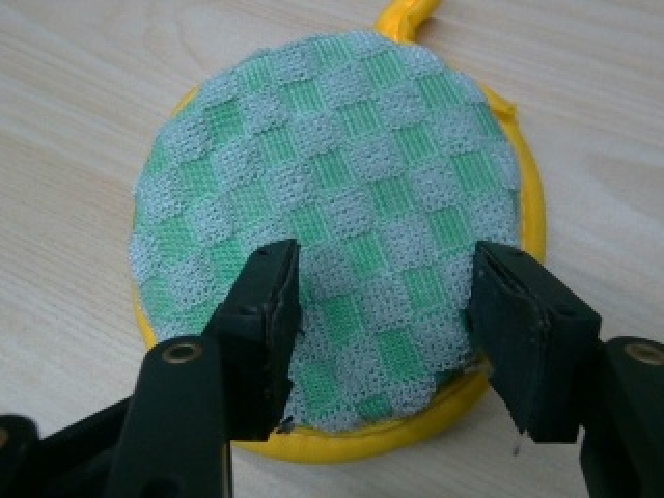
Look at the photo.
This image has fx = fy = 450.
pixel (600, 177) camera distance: 13 cm
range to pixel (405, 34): 15 cm
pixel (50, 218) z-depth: 16 cm
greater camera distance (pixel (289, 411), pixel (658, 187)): pixel (658, 187)
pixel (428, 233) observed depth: 11 cm
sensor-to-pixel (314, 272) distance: 11 cm
